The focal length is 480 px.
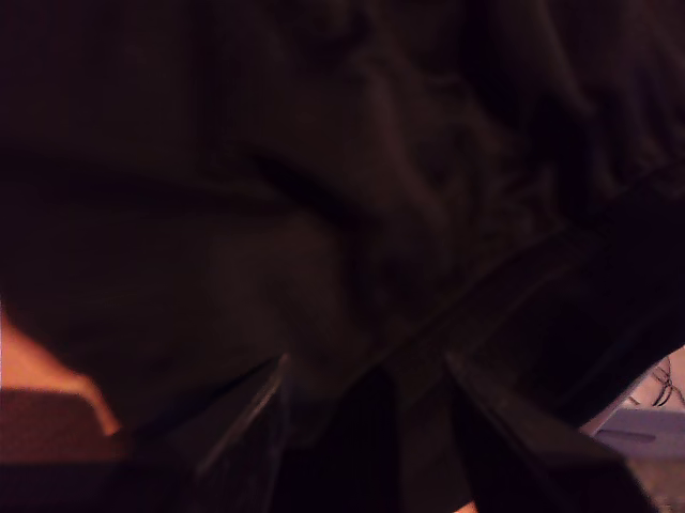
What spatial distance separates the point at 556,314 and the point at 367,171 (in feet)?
0.322

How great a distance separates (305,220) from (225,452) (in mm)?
105

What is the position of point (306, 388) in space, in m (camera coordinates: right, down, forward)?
(-0.017, 0.043, 0.171)

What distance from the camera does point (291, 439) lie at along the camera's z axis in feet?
0.546

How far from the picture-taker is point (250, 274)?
0.167 m

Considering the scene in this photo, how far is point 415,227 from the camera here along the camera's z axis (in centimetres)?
18.7

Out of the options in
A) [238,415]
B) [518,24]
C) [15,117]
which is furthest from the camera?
[518,24]

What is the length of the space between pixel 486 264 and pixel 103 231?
0.144m

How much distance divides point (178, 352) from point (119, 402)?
0.073 ft

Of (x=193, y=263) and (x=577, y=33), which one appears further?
(x=577, y=33)

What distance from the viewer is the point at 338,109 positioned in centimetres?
18.1

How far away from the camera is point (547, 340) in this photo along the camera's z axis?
19.7 centimetres

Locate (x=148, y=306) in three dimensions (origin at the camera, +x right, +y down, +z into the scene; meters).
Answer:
(-0.066, 0.013, 0.156)

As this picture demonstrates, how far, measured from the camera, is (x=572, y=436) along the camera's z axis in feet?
0.282

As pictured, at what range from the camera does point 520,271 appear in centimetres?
20.4

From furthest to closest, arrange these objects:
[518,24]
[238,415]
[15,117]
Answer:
[518,24]
[15,117]
[238,415]

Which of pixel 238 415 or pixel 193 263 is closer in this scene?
pixel 238 415

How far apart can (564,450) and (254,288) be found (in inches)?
4.45

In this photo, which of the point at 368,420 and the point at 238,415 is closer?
the point at 238,415

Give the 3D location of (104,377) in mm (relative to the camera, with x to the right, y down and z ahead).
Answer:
(-77, 35, 150)

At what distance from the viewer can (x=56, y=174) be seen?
0.152 metres

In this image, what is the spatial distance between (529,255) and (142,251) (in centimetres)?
15.3

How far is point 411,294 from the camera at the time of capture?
188 millimetres
